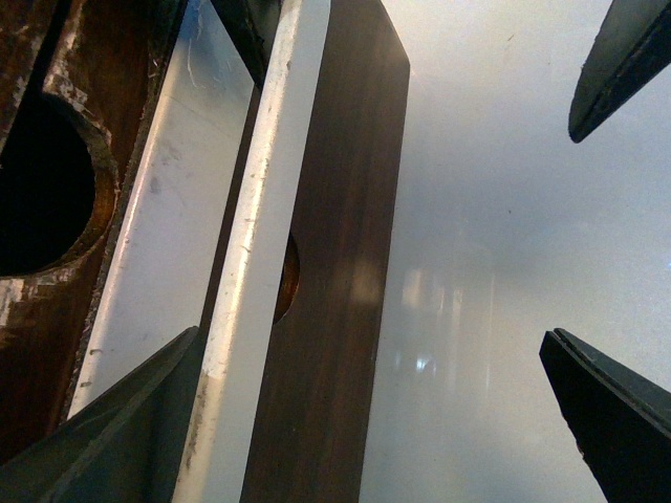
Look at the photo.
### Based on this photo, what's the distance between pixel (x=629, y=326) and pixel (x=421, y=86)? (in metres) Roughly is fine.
0.20 metres

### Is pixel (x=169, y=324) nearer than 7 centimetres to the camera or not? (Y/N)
N

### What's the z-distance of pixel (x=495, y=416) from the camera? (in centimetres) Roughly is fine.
21 centimetres

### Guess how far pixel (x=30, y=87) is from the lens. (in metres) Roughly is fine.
0.09 metres

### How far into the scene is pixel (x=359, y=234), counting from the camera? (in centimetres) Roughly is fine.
21 centimetres

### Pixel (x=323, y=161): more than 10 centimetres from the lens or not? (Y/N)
Y

